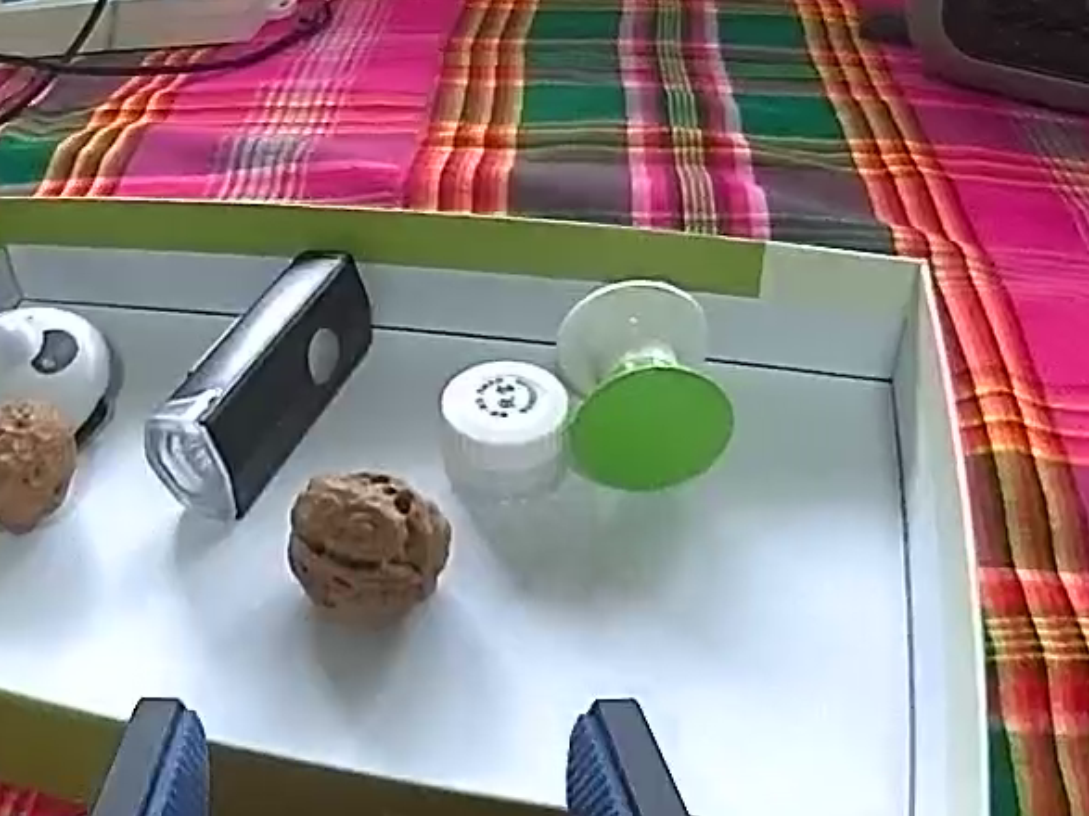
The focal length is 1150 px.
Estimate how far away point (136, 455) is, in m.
0.263
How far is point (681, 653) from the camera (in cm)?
20.7
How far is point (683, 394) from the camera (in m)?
0.219
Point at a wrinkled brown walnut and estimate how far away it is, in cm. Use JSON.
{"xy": [368, 536], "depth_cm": 20.3}
